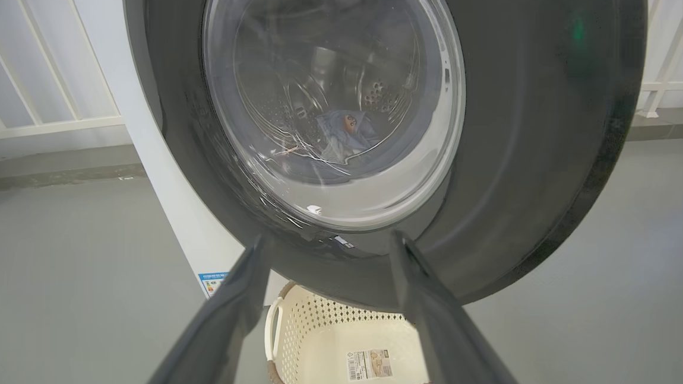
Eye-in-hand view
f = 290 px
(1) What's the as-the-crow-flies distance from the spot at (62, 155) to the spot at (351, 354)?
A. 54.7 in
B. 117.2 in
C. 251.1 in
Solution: A
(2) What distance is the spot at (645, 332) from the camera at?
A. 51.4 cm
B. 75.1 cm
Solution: A
